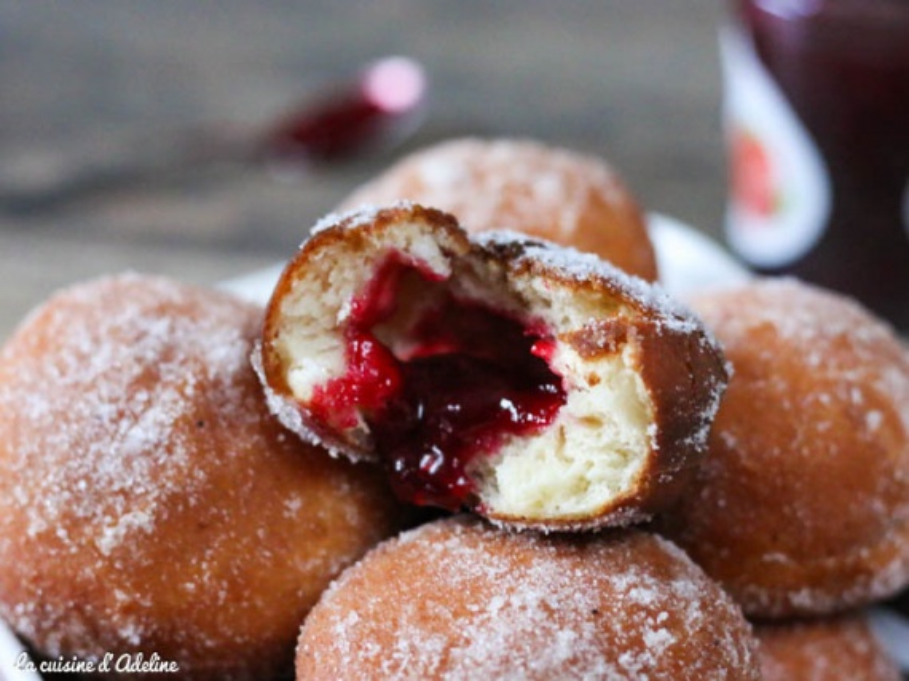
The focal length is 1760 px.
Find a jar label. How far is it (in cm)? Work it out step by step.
Location: (769, 163)
Edges: (740, 32), (788, 262)
Size in the image = √((788 - 740)² + (262 - 32)²) = 235 px
Real size ≈ 6.2 cm
Distance = focal length × real size / size in the image = 1760 × 6.2 / 235 = 46.4 cm
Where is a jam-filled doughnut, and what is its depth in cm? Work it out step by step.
Location: (490, 370)
Edges: (270, 303), (704, 434)
Size in the image = √((704 - 270)² + (434 - 303)²) = 453 px
Real size ≈ 7.1 cm
Distance = focal length × real size / size in the image = 1760 × 7.1 / 453 = 27.6 cm
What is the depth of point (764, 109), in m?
0.448
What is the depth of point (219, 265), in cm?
51.0
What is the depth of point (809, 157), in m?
0.446
